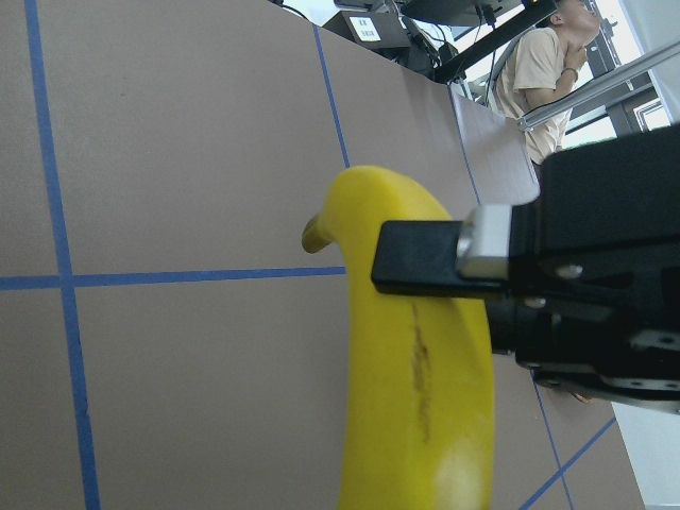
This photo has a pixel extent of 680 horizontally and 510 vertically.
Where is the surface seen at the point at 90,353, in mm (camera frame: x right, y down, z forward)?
(-196, 76, 387)

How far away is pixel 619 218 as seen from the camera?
0.103 metres

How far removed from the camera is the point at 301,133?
2.165 ft

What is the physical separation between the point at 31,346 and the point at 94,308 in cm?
5.3

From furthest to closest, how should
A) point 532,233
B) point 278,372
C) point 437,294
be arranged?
point 278,372, point 437,294, point 532,233

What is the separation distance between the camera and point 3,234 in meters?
0.368

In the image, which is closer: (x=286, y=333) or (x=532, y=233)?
(x=532, y=233)

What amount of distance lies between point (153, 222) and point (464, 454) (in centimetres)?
39.4

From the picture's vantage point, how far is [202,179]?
1.697 feet

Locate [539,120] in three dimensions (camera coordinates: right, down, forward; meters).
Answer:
(0.522, -0.358, 1.291)

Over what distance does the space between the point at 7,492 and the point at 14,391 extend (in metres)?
0.065

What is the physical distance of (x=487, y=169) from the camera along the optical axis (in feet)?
3.564

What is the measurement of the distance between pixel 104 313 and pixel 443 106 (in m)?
0.825

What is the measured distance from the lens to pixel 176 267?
1.525ft

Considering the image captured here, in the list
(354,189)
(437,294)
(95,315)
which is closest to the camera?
(437,294)

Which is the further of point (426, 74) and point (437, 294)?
point (426, 74)

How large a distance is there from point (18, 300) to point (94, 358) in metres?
0.069

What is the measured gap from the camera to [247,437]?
0.463 m

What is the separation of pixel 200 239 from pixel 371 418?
387 mm

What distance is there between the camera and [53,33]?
445mm

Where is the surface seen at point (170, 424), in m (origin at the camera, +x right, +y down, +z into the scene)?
(-0.143, 0.141, 0.415)

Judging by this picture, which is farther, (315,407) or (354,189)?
(315,407)

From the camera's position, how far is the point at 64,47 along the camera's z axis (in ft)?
1.472
